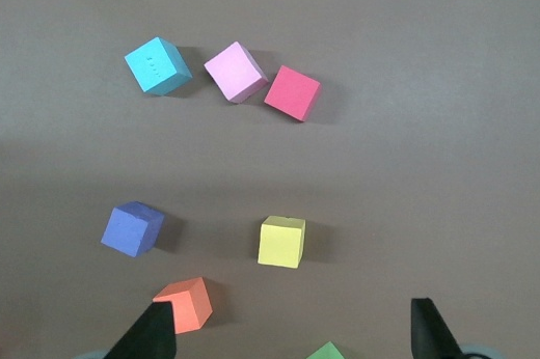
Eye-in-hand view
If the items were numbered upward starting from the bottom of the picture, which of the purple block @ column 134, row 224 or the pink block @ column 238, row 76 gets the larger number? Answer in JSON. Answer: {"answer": "the pink block"}
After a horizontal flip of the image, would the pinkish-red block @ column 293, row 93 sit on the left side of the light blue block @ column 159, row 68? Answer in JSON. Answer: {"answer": "yes"}
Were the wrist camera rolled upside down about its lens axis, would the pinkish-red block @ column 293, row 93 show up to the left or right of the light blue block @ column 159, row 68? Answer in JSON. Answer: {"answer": "left"}
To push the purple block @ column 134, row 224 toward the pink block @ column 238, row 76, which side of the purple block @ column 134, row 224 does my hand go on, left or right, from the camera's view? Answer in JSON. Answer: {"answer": "left"}
